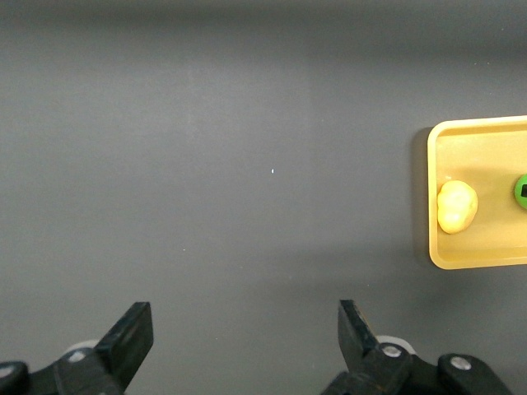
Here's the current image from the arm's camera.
Suppose a camera move to centre the potato is too large. Which side of centre will the potato end up on, left or right?
1. left 2. right
Answer:
1
Moving the potato the least distance sideways to touch a side border, which border, right or left, would it touch?
1. left 2. right
Answer:
2
